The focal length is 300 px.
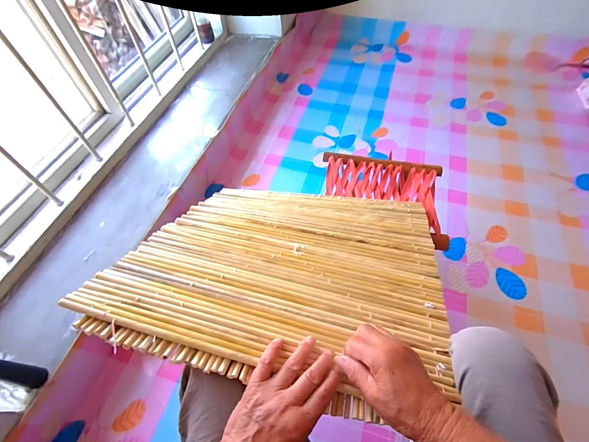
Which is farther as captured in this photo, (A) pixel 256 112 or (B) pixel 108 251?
(A) pixel 256 112

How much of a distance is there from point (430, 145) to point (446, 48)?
614mm

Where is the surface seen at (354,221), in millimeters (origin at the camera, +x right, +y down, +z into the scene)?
(119, 1, 587)

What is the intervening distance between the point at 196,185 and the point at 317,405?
2.472ft

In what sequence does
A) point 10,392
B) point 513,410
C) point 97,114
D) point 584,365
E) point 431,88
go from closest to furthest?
point 513,410 → point 10,392 → point 584,365 → point 97,114 → point 431,88

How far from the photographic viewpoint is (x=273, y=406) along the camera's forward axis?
0.286 metres

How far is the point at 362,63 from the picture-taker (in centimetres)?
134.3

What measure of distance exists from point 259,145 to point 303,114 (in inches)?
9.03

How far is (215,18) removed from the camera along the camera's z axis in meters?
1.137

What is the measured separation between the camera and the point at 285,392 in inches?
11.56

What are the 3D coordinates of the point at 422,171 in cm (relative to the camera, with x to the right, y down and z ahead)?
(30.0, -11.6, 69.2)

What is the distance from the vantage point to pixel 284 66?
1.288 metres

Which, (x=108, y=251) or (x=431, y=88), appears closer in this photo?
(x=108, y=251)

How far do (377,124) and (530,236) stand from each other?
0.622m

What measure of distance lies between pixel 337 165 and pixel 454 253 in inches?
17.13

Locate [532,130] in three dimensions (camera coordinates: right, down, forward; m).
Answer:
(0.899, -0.340, 1.116)

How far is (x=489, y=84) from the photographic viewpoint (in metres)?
1.213

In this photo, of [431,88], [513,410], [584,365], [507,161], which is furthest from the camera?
[431,88]

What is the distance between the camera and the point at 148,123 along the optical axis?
0.941 meters

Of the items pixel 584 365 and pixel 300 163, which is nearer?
pixel 584 365

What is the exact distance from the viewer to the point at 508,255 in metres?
0.828

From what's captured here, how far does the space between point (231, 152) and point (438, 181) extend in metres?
0.724

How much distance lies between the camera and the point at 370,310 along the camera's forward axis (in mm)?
419
